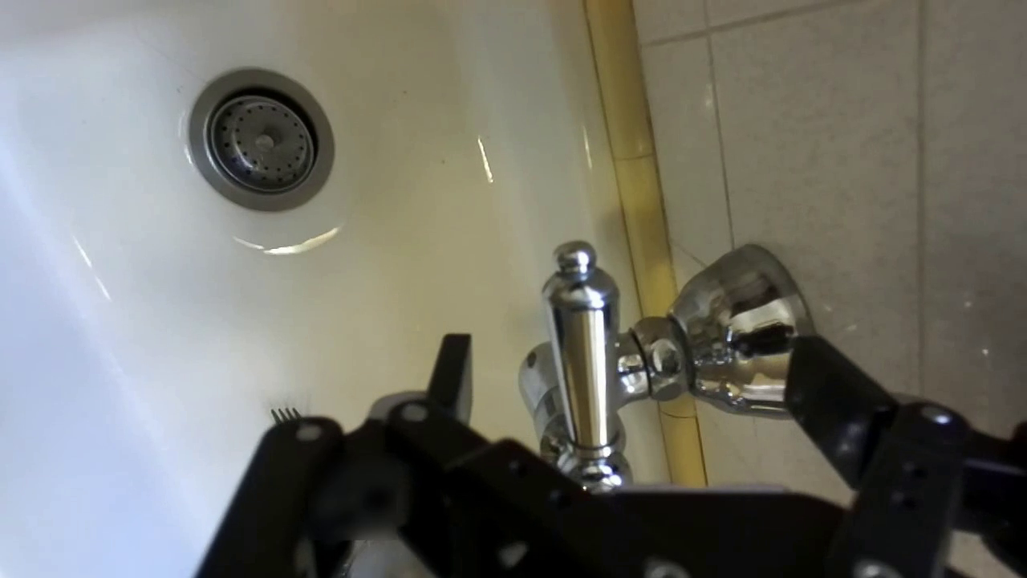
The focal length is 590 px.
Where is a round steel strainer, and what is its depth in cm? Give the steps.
Position in the image: (261, 139)
Endpoints: (241, 184), (282, 102)
Span in pixels = √((282 - 241)² + (184 - 102)²) = 92 px
Actual span ≈ 8.0 cm
Distance = focal length · actual span / span in pixels = 590 · 8.0 / 92 = 51.3 cm
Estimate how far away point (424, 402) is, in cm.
11.8
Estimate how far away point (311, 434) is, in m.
0.105
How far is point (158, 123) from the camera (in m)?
0.494
